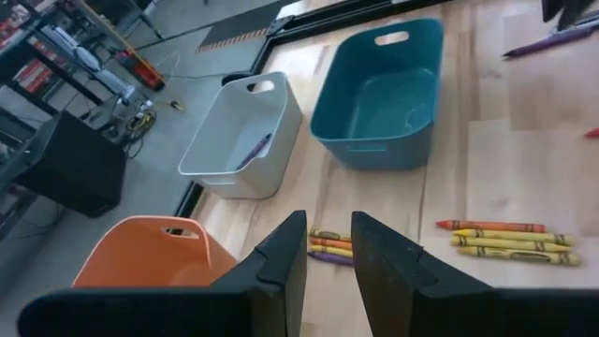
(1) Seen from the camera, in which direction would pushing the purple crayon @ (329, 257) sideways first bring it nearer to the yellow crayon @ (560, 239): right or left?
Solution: right
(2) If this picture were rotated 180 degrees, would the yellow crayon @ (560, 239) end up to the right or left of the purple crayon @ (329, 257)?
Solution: left
